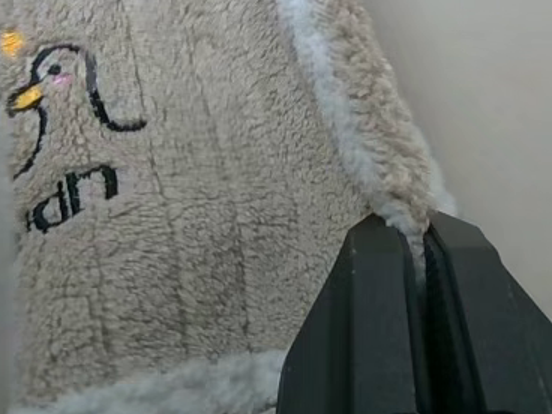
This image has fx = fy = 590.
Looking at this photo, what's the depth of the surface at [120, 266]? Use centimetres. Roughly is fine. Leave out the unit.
11

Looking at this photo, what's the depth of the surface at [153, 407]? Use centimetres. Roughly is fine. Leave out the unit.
10

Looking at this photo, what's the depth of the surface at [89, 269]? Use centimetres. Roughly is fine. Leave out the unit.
11

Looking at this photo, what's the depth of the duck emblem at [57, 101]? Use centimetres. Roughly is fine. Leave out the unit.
13

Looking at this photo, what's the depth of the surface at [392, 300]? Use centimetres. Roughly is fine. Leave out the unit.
7

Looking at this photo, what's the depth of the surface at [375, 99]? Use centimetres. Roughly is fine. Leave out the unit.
9

